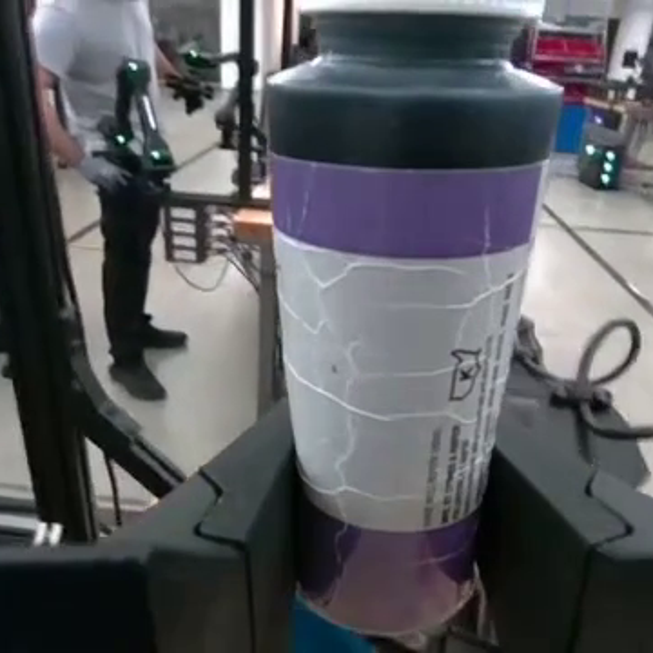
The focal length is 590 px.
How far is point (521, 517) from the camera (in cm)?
7.6
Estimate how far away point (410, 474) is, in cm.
7.4
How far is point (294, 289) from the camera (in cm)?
7.0
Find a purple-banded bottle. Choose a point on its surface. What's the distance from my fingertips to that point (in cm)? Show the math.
Where the fingertips would meet: at (386, 422), depth: about 10.9 cm
Purple-banded bottle: at (405, 309), depth: about 6.4 cm
Ahead = object depth - fingertip depth = 6.4 - 10.9 = -4.5 cm
Right of the fingertips: about -0.2 cm
Down from the fingertips: about -2.0 cm
Total distance = sqrt(ahead^2 + right^2 + down^2) = sqrt((-4.5)^2 + (-0.2)^2 + (-2.0)^2) = 4.9 cm
